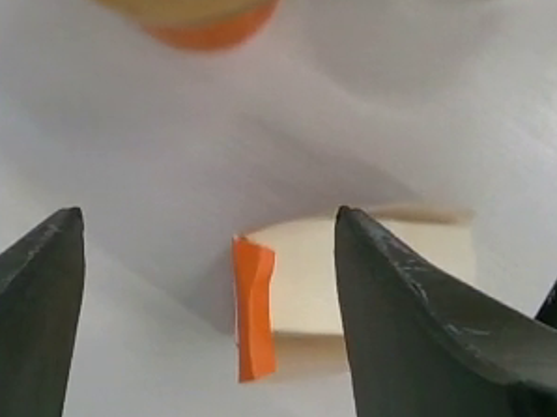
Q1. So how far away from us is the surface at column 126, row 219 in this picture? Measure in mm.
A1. 397 mm.

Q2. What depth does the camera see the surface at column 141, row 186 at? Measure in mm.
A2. 398 mm.

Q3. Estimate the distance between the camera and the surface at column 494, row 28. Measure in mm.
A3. 407 mm.

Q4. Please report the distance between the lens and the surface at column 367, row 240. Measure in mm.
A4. 128 mm.

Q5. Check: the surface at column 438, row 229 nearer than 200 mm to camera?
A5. No.

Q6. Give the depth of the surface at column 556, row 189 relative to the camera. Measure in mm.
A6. 410 mm.

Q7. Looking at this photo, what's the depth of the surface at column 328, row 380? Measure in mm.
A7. 404 mm.

